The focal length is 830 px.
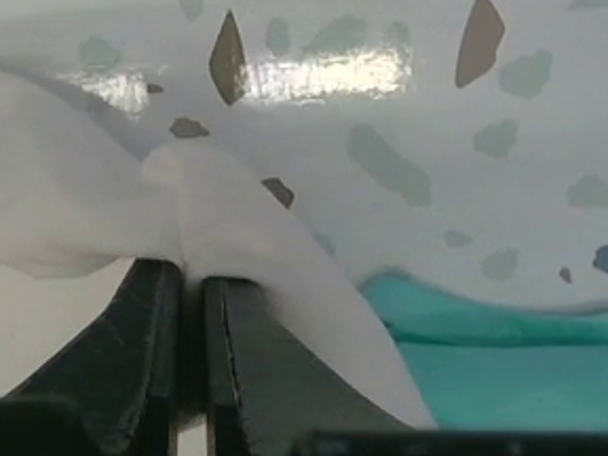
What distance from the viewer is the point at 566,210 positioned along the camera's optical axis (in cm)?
26.3

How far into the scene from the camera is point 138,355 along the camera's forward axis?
0.301 ft

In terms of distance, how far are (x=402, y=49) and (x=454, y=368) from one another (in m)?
0.093

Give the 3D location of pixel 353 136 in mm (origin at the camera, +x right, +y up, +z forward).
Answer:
(14, 28, 250)

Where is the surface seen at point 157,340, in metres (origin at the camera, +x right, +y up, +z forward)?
(-0.017, -0.013, 0.097)

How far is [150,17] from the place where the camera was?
0.777 feet

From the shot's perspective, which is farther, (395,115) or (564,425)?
(395,115)

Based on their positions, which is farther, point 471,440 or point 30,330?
point 30,330

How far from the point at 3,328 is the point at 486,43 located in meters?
0.168

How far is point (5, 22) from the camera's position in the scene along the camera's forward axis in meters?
0.231

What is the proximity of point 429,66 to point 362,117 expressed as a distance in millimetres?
25

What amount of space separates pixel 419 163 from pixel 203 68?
70 mm

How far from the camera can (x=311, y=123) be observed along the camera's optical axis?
248mm

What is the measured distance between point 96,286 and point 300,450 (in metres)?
0.221

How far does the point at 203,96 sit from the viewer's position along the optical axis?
0.796ft

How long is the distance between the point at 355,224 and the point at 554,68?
0.075m

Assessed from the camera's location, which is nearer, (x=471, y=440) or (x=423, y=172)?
(x=471, y=440)

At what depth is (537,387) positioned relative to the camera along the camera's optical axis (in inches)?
9.59

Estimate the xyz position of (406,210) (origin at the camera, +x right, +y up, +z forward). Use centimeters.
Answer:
(3.0, 0.6, 25.6)

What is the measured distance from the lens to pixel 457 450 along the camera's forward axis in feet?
0.113

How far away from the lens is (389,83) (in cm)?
25.0
